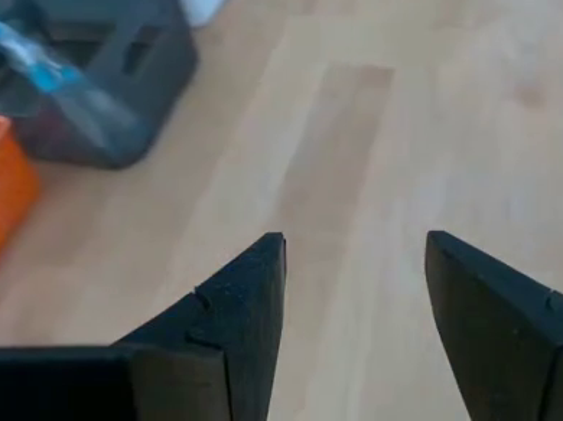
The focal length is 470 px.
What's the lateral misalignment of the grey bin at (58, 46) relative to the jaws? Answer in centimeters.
left 23.3 centimeters
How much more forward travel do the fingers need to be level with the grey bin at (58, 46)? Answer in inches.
12.8 inches
